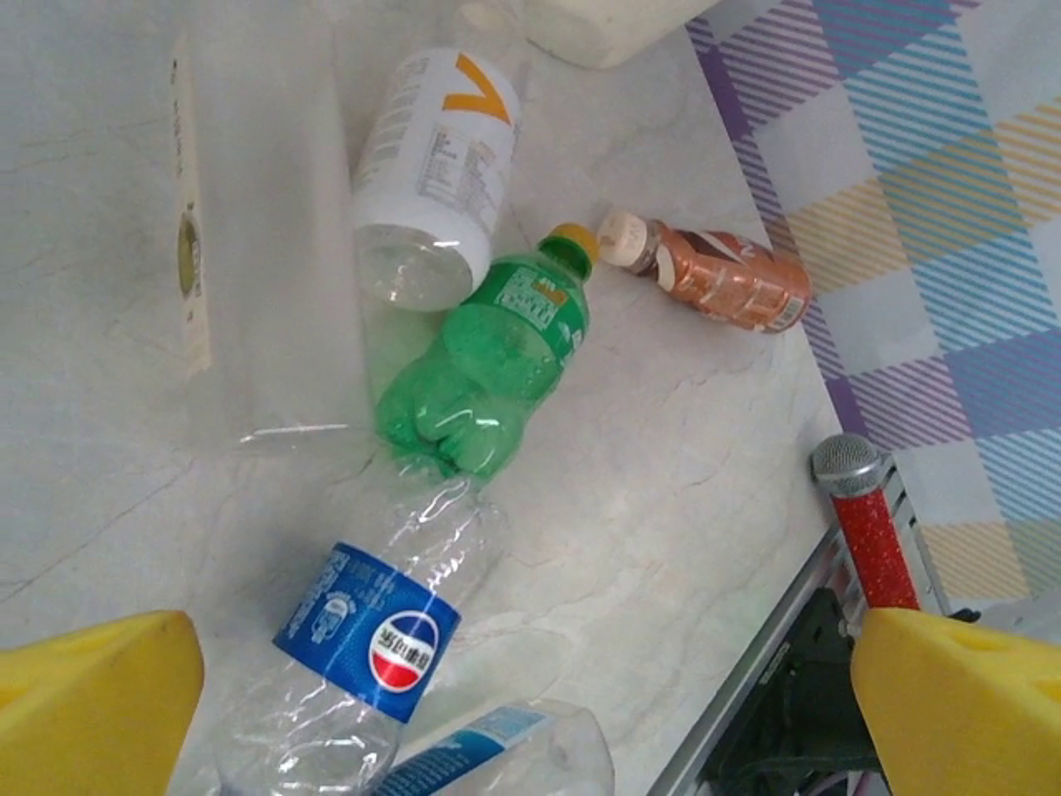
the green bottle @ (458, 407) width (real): 55 millimeters
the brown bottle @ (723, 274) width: 49 millimeters
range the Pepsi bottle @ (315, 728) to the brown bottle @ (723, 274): 348 millimeters
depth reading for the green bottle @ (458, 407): 264 millimeters
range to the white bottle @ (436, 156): 261 millimeters
